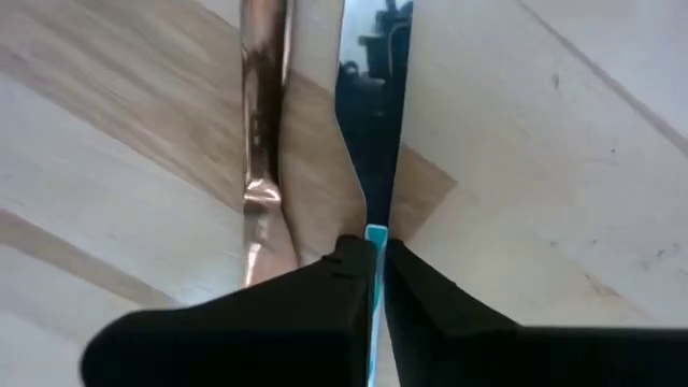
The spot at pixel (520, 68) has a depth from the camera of 3 inches.
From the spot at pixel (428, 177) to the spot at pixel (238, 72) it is 2 inches.
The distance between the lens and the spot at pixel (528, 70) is 3 inches.
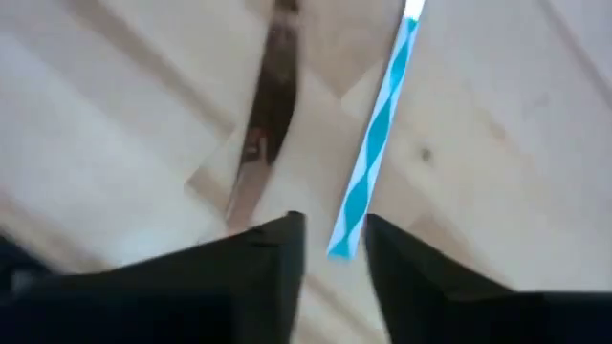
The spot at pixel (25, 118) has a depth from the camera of 6 inches.
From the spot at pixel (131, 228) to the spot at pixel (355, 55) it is 5 inches.
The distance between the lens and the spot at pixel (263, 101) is 5 inches.
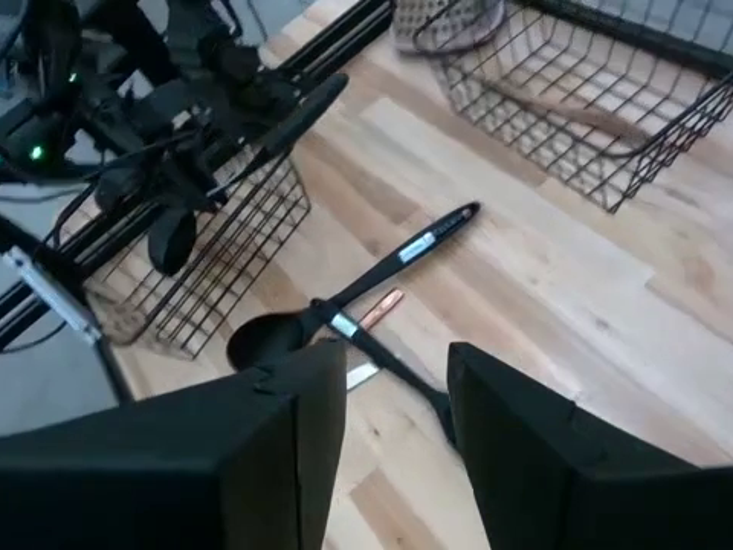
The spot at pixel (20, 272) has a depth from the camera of 24 inches.
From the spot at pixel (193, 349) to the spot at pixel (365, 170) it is 12 inches.
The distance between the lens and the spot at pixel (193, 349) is 23 inches.
